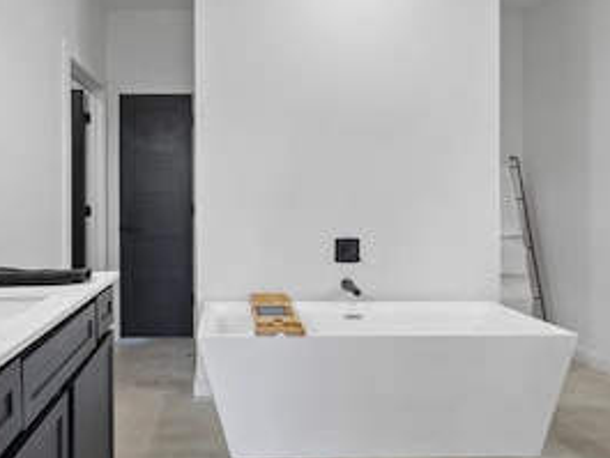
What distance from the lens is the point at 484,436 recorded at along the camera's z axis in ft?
8.62

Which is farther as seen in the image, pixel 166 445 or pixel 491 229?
pixel 491 229

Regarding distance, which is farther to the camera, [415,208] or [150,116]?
[150,116]

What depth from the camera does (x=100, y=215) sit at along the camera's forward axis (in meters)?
4.36

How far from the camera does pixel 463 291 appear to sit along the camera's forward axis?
3.50m

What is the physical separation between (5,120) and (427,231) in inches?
92.2

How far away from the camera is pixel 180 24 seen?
452cm

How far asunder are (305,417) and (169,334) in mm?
2428

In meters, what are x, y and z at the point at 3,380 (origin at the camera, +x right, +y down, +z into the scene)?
(-0.58, 0.29, 1.04)

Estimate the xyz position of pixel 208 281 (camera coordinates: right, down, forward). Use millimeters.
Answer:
(-588, 301, 3299)

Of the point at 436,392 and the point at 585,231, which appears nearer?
the point at 436,392

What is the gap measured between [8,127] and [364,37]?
2.05 meters

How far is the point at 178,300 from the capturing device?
4660 millimetres

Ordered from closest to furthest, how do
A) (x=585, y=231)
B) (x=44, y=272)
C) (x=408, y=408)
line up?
(x=44, y=272)
(x=408, y=408)
(x=585, y=231)

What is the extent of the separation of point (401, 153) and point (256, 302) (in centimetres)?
122

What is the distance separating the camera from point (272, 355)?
244 centimetres

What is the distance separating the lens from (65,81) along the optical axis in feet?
10.3

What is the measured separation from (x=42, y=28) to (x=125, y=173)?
1.86 meters

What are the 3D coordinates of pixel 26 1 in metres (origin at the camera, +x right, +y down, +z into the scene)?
(-1.31, -1.06, 2.49)

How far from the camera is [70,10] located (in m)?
3.27

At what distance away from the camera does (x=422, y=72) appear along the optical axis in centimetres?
342

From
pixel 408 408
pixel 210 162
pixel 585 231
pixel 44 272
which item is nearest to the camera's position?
pixel 44 272

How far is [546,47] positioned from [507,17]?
54cm
